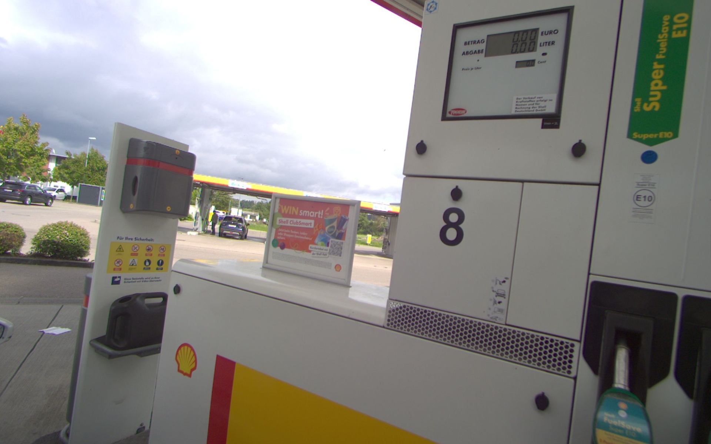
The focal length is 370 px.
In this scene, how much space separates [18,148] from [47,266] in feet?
114

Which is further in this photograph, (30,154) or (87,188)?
(87,188)

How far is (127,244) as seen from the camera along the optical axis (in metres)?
14.6

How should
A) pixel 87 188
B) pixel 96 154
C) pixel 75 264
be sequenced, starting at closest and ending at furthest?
1. pixel 75 264
2. pixel 87 188
3. pixel 96 154

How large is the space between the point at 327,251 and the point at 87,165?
131 feet

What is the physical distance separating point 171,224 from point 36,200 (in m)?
36.8

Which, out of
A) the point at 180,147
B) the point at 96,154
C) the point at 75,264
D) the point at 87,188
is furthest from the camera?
the point at 96,154

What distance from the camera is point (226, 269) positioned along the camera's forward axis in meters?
11.8

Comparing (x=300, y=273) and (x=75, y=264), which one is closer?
(x=75, y=264)

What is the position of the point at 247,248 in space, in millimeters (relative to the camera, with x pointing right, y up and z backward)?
(-6017, -873, -20119)

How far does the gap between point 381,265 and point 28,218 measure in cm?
1871

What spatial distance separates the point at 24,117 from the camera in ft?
109

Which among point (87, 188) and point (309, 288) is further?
point (87, 188)

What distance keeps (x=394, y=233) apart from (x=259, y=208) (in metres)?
27.7

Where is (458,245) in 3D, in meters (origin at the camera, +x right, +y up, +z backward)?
(7.03, -0.89, -25.40)

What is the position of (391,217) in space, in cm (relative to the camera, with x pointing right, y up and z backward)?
(285, 112, -3003)

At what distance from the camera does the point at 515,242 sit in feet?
89.8

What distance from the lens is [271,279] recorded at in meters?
10.9

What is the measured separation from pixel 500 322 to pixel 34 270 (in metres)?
9.84

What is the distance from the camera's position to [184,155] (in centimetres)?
203

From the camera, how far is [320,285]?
994 centimetres

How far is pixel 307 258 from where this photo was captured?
19.0m

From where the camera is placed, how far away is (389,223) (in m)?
32.2
